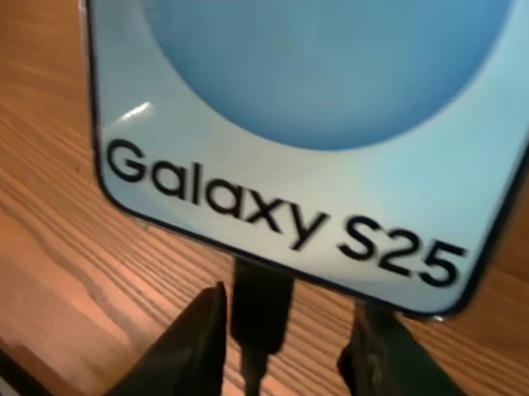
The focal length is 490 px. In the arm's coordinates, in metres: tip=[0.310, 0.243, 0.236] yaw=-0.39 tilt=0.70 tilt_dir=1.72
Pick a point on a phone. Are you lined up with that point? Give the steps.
Phone: pixel (342, 32)
Spot straight below the gripper: (288, 310)
Gap right in the picture ≈ 0.021 m
Gap up in the picture ≈ 0.043 m
Picture right, in the arm's axes = (cos(yaw), sin(yaw)) = (cos(-0.39), sin(-0.39)) = (0.925, -0.380)
Picture up, in the arm's axes = (-sin(yaw), cos(yaw)) = (0.380, 0.925)
Move = gap right × picture right + gap up × picture up = 0.021 × (0.925, -0.380) + 0.043 × (0.380, 0.925) = (0.036, 0.032) m
Target = tip + move = (0.310, 0.243) + (0.036, 0.032) = (0.346, 0.275) m
Length of the move = √(0.036² + 0.032²) = 0.048 m
Lined up (within 0.02 m)? 0.048 ≥ 0.02, so no
